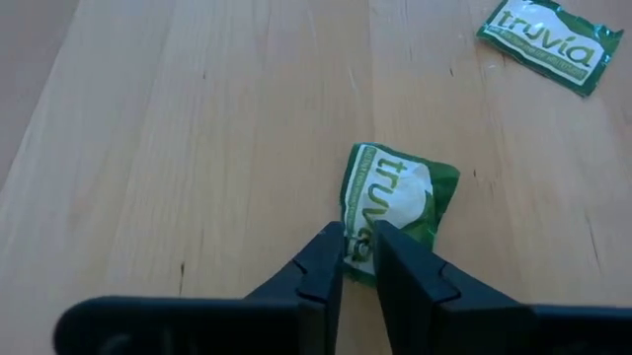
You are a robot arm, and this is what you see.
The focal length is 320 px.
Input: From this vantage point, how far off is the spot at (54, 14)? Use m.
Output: Estimated at 0.144 m.
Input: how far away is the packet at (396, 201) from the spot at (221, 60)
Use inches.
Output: The distance is about 3.6 in.
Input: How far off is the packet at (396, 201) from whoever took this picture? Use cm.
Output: Estimated at 11.0 cm.
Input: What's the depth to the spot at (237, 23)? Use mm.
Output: About 141 mm.
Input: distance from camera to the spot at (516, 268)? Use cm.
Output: Depth: 10.3 cm.
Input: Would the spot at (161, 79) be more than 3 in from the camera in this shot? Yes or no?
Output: Yes.
